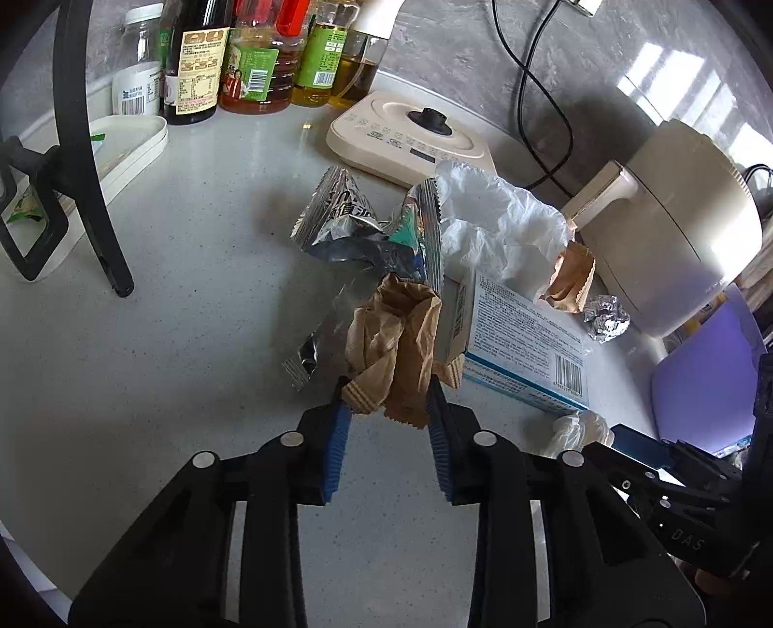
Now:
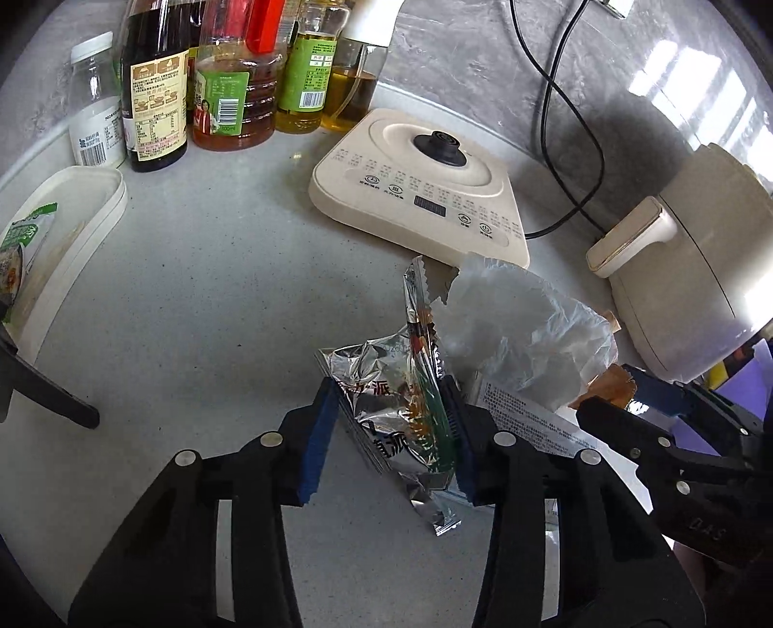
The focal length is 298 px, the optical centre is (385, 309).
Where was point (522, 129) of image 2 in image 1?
[501, 111]
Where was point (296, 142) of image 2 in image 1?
[307, 114]
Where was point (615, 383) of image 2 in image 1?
[579, 262]
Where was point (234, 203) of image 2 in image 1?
[262, 147]
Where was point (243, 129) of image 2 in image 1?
[267, 96]
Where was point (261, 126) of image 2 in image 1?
[280, 97]
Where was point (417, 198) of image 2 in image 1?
[412, 150]
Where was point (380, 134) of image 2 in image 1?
[381, 108]
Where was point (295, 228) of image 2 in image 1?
[314, 166]
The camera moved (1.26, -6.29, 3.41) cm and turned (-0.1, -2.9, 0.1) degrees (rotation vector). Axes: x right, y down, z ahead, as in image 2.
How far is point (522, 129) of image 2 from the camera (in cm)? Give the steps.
Match in image 1: (501, 111)
Lens distortion: too large to triangulate
Depth by eye ≈ 29.9 cm
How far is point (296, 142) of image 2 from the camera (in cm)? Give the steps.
Match in image 1: (307, 114)
Lens distortion: too large to triangulate
Depth by eye ≈ 24.8 cm
